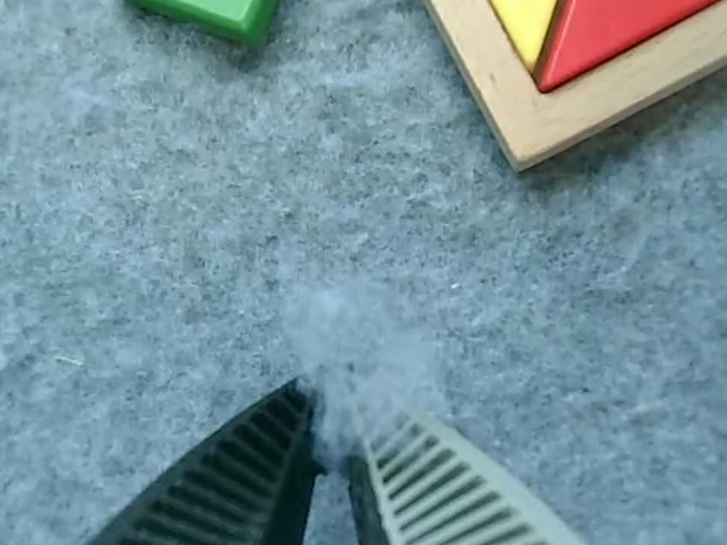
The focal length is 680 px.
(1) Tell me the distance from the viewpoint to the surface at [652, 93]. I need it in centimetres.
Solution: 12.0 centimetres.
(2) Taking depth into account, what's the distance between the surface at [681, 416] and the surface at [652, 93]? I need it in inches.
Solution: 2.3 inches.
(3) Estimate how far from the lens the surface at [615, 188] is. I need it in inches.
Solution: 5.0 inches.
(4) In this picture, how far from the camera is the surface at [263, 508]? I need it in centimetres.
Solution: 9.5 centimetres.
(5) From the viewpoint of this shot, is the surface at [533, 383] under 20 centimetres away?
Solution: Yes.
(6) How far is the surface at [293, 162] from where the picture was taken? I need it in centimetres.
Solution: 13.7 centimetres.
